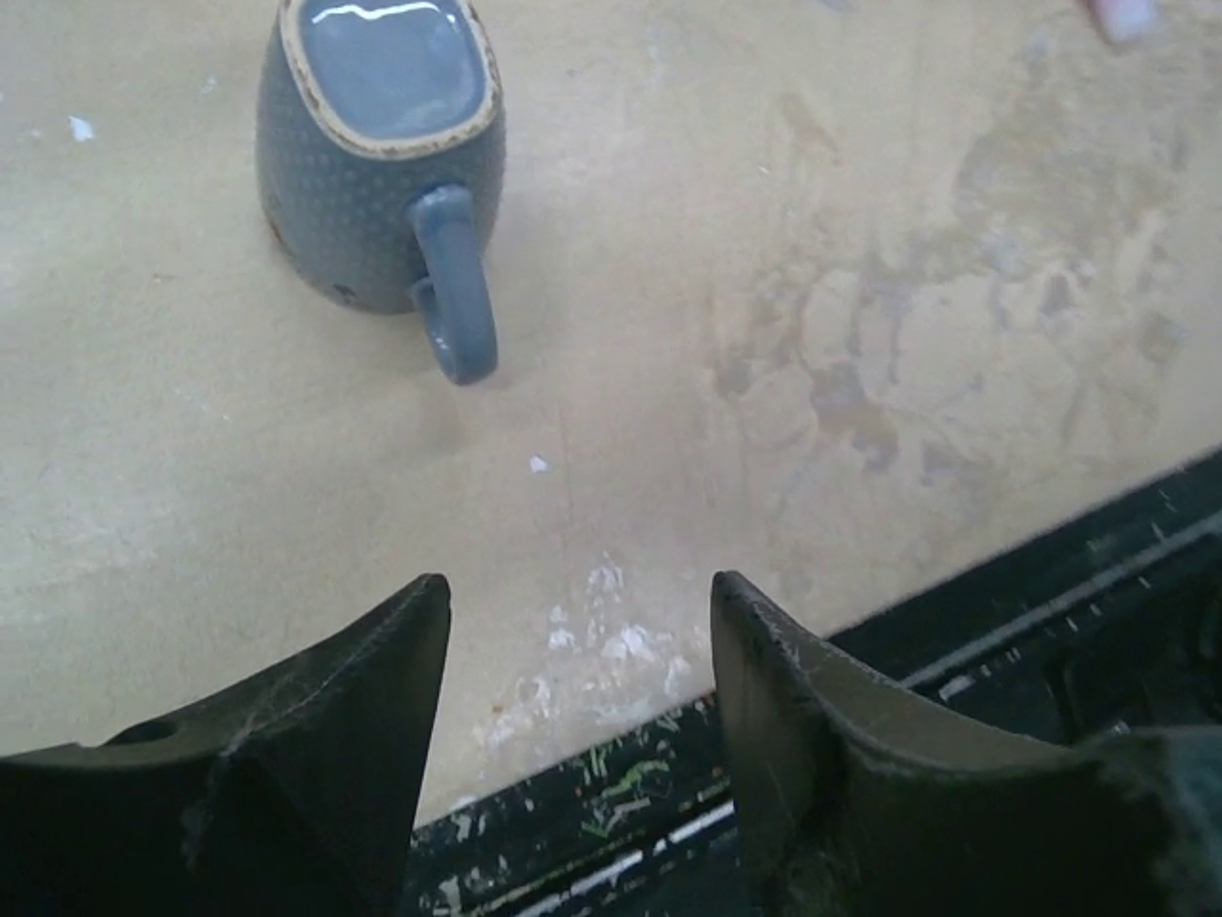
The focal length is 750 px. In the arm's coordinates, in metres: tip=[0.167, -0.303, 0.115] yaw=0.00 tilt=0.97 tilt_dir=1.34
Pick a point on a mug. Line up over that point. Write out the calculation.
Mug: pixel (379, 128)
Where the gripper would land: (495, 570)
Offset right in the picture ≈ -0.041 m
Offset up in the picture ≈ 0.096 m
Picture right, in the arm's axes = (cos(yaw), sin(yaw)) = (cos(0.00), sin(0.00)) = (1.000, 0.000)
Picture up, in the arm's axes = (-sin(yaw), cos(yaw)) = (0.000, 1.000)
Move = offset right × picture right + offset up × picture up = -0.041 × (1.000, 0.000) + 0.096 × (0.000, 1.000) = (-0.041, 0.096) m
Target = tip + move = (0.167, -0.303) + (-0.041, 0.096) = (0.126, -0.207) m
Length of the move = √((-0.041)² + 0.096²) = 0.104 m
Already lined up (within 0.02 m)? 0.104 ≥ 0.02, so no
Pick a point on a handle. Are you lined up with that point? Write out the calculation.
Handle: pixel (451, 297)
Where the gripper would land: (495, 570)
Offset right in the picture ≈ -0.023 m
Offset up in the picture ≈ 0.070 m
Picture right, in the arm's axes = (cos(yaw), sin(yaw)) = (cos(0.00), sin(0.00)) = (1.000, 0.000)
Picture up, in the arm's axes = (-sin(yaw), cos(yaw)) = (0.000, 1.000)
Move = offset right × picture right + offset up × picture up = -0.023 × (1.000, 0.000) + 0.070 × (0.000, 1.000) = (-0.023, 0.070) m
Target = tip + move = (0.167, -0.303) + (-0.023, 0.070) = (0.144, -0.233) m
Length of the move = √((-0.023)² + 0.070²) = 0.074 m
Lined up (within 0.02 m)? 0.074 ≥ 0.02, so no
